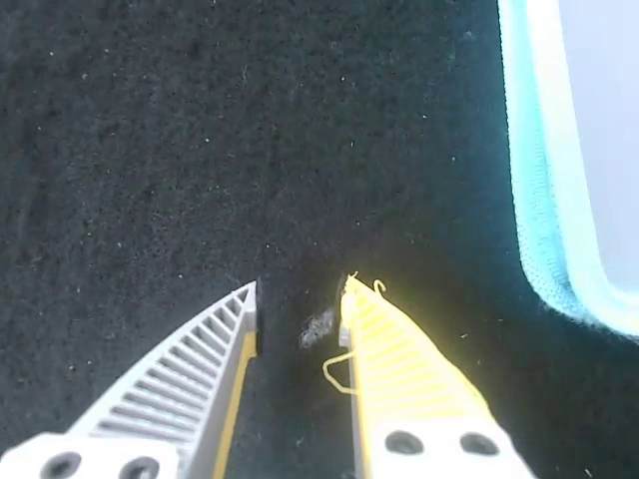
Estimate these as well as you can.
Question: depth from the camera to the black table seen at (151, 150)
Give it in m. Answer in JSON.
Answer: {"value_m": 0.161}

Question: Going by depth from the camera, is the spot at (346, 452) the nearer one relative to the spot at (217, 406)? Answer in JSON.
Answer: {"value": false}

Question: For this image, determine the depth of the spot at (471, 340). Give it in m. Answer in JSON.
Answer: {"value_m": 0.153}

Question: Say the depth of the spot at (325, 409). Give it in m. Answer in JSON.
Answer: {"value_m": 0.148}

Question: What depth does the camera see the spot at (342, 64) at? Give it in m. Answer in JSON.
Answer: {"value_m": 0.168}

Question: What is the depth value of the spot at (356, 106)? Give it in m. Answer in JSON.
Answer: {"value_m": 0.166}

